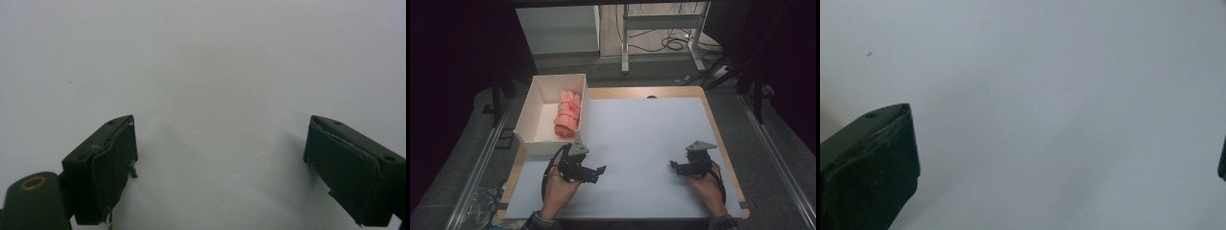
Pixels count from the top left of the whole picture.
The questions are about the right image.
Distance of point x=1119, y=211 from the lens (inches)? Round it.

7 in from the camera.

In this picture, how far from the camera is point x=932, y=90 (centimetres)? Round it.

23 cm from the camera.

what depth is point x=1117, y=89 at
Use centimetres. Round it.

Depth: 23 cm.

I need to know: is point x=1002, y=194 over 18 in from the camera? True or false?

false

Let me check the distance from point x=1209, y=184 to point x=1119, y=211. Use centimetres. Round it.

Close to 6 cm.

